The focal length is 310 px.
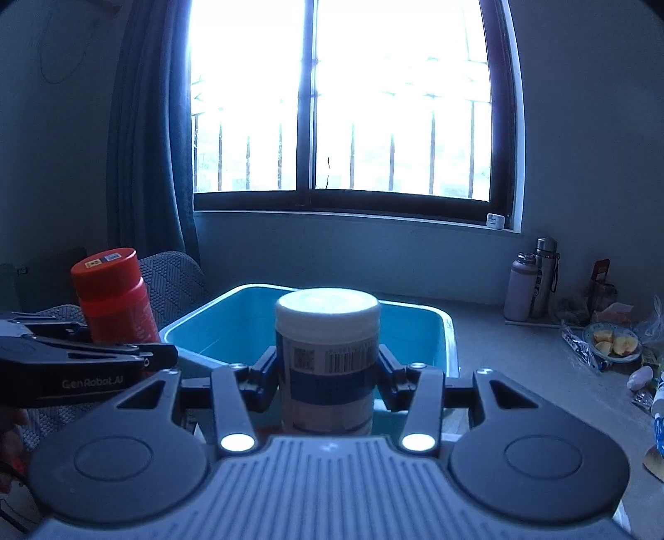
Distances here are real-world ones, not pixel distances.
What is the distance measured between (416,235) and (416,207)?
0.17 m

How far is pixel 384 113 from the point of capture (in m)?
1.00

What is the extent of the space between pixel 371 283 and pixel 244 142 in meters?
0.78

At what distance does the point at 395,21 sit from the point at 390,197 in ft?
2.41

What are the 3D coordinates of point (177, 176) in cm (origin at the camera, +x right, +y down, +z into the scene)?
(-57.9, -37.7, 100.9)

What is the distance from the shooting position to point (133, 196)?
0.95 m

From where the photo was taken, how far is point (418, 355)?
41.2 centimetres

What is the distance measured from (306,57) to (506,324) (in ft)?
3.81

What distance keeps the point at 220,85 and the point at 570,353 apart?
1602mm

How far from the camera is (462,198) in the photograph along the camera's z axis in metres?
0.99

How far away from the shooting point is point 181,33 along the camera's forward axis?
82.0cm

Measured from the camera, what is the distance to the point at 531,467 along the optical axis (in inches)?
1.57

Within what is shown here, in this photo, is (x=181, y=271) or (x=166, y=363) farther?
(x=181, y=271)

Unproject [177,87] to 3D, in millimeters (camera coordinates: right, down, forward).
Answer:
(-582, -717, 896)

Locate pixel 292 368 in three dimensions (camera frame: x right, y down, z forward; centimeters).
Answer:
(-1.4, 3.2, 10.3)

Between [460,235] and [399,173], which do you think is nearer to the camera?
[460,235]

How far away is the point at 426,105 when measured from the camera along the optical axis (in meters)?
0.96

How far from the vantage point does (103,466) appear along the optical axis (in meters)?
0.04

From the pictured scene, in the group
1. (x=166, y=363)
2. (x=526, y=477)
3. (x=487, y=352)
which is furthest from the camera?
(x=487, y=352)

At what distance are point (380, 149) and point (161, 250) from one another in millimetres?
901

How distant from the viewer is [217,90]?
1.12 metres

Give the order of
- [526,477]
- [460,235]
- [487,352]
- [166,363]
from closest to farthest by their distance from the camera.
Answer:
1. [526,477]
2. [166,363]
3. [487,352]
4. [460,235]
